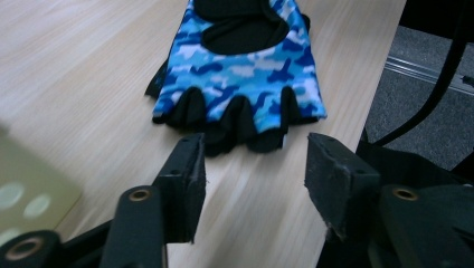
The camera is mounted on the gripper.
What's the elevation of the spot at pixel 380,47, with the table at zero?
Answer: Its height is 0.0 cm.
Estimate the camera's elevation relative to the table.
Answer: The camera is at 12.3 cm.
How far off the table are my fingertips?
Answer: The tips are 2.2 cm up.
